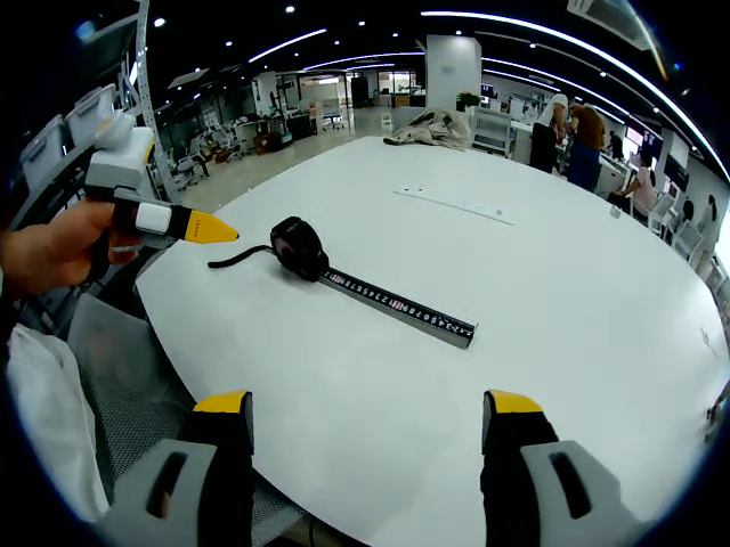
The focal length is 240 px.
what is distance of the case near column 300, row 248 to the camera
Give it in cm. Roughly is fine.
32
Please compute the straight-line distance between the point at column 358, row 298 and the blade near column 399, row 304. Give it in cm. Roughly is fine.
6
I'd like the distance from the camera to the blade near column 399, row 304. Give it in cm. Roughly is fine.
31
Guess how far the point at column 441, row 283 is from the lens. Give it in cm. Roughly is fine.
34
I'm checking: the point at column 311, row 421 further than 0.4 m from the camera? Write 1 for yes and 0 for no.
0
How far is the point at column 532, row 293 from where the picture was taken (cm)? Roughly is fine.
32
